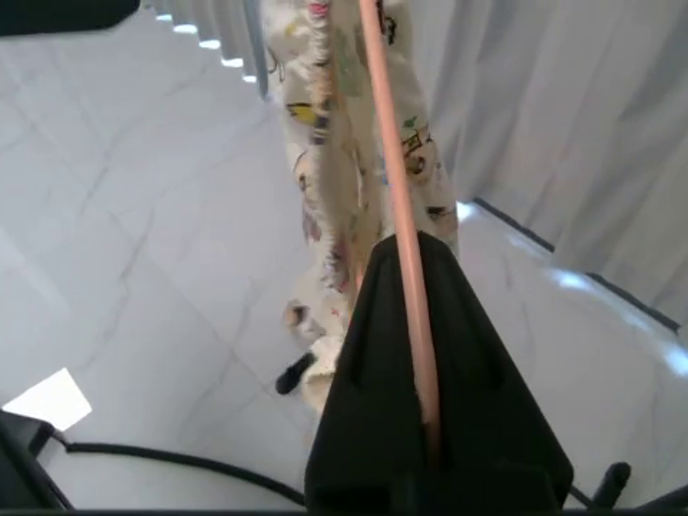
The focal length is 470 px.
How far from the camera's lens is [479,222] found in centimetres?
152.4

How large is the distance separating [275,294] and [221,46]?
129.3 cm

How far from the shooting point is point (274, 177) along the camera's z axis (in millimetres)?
1660

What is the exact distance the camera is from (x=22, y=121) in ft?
6.043

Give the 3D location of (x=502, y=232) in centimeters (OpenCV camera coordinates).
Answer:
(51.9, -8.2, 149.4)

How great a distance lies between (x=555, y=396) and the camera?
1157 millimetres

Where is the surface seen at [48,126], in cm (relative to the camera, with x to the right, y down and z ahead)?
(-113.9, -50.6, 182.9)

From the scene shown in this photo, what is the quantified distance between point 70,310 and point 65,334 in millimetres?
78

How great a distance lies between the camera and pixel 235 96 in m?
1.943

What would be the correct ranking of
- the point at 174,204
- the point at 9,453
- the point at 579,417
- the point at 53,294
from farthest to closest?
the point at 174,204 → the point at 53,294 → the point at 579,417 → the point at 9,453

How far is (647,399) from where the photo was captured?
1.147 metres

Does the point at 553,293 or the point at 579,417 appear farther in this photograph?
the point at 553,293

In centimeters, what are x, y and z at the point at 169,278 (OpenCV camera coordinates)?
(-51.1, 6.1, 139.1)

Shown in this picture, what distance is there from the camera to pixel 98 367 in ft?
3.961

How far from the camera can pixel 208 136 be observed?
5.878 ft

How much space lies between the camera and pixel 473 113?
1.362 metres

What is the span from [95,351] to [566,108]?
139.6 cm

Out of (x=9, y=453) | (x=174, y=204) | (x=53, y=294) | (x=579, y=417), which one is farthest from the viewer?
(x=174, y=204)

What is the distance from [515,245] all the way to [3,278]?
1.535m

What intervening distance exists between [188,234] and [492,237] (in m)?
0.975

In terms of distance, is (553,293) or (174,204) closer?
(553,293)

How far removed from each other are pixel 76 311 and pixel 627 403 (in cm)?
149.0
